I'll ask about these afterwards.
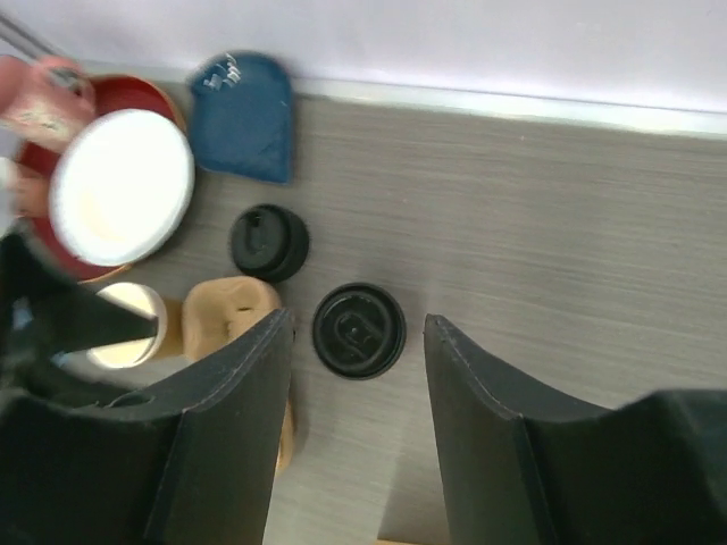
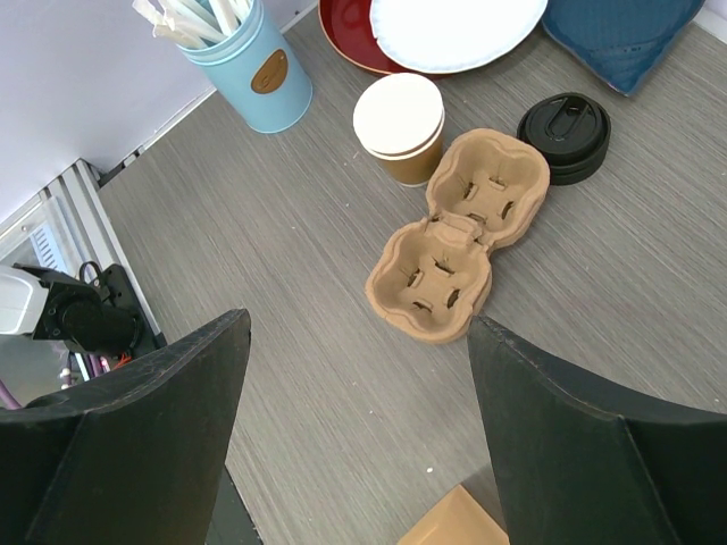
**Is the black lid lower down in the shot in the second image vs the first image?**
No.

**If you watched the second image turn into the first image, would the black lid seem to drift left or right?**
Left.

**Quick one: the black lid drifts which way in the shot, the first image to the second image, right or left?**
Right.

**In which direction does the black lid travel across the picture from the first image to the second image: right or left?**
Right.

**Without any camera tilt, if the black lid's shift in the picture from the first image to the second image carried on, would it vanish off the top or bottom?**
Top.

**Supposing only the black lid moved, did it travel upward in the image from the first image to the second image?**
Yes.

